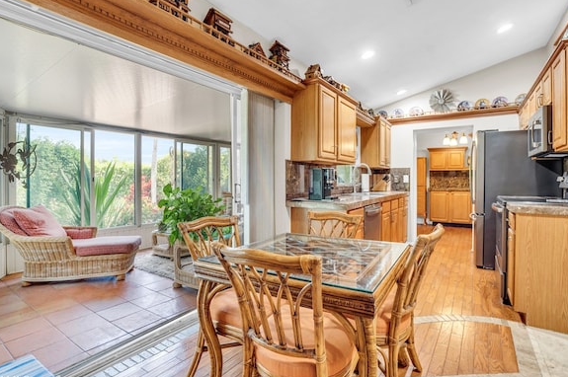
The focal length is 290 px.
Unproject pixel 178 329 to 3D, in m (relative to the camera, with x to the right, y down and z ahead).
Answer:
(-0.83, 1.10, 2.31)

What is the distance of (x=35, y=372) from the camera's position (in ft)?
5.89

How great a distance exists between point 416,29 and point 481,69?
2774 millimetres

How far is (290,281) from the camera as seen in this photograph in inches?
47.3

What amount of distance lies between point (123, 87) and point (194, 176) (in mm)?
3134

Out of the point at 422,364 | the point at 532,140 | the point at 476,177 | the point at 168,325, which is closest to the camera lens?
the point at 422,364

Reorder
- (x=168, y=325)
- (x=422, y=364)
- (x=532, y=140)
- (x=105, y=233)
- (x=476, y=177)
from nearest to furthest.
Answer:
(x=422, y=364) < (x=168, y=325) < (x=532, y=140) < (x=476, y=177) < (x=105, y=233)

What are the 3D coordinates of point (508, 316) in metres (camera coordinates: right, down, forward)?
(1.88, 1.07, 2.52)

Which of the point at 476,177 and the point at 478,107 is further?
the point at 478,107

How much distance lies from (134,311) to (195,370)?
1.30 metres

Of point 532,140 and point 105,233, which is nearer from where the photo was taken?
point 532,140

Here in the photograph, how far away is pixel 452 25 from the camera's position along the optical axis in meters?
3.50

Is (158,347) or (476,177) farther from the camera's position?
(476,177)

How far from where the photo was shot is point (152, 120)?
4649mm

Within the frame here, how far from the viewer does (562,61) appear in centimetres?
234

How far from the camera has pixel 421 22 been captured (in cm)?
323

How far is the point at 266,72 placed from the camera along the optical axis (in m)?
2.56

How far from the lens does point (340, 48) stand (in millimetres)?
3292

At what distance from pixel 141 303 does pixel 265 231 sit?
1.38 m

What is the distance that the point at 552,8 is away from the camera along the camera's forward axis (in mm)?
3661

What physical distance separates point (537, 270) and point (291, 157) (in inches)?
90.4

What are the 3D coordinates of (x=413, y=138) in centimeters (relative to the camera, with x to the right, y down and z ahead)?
(250, -97, 571)

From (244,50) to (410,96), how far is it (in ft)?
14.8
